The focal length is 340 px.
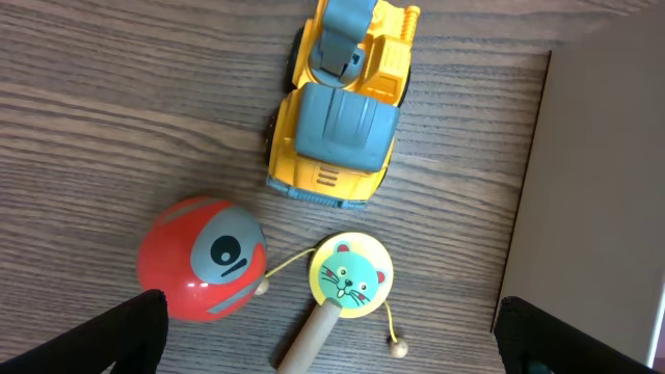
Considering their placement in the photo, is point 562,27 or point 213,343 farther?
point 562,27

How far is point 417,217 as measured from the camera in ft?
0.70

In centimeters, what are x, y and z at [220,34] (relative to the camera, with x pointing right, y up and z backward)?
(-6.5, 8.8, -19.1)

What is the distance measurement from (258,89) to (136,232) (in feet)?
0.35

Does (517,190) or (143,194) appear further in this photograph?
(517,190)

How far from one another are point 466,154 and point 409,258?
75 millimetres

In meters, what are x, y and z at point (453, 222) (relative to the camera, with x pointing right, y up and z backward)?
(0.076, -0.022, -0.216)

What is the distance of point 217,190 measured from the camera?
195 mm

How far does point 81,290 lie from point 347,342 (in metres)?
0.16

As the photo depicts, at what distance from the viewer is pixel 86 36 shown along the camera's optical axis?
18.2cm

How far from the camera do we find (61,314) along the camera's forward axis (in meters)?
0.19

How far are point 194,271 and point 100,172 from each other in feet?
0.32

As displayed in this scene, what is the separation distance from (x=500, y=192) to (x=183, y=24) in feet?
0.71

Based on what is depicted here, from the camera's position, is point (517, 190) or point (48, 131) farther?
point (517, 190)

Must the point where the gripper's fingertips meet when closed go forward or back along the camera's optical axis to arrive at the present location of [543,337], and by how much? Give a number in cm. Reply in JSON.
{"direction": "back", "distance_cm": 2.0}

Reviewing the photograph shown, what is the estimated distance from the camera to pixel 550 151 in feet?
0.67

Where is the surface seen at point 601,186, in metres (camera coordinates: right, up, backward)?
(0.132, 0.001, -0.165)

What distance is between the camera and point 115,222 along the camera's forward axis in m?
0.19

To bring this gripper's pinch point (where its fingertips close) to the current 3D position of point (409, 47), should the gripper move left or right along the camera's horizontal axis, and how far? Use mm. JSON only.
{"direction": "right", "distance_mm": 32}

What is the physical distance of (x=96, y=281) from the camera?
0.19m

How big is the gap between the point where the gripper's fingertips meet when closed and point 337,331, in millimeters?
126

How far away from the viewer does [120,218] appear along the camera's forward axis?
18.8 centimetres

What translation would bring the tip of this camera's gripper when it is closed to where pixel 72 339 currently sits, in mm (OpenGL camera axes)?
(-50, 4, 30)

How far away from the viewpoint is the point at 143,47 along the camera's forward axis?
18.6cm

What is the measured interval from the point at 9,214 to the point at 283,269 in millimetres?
150
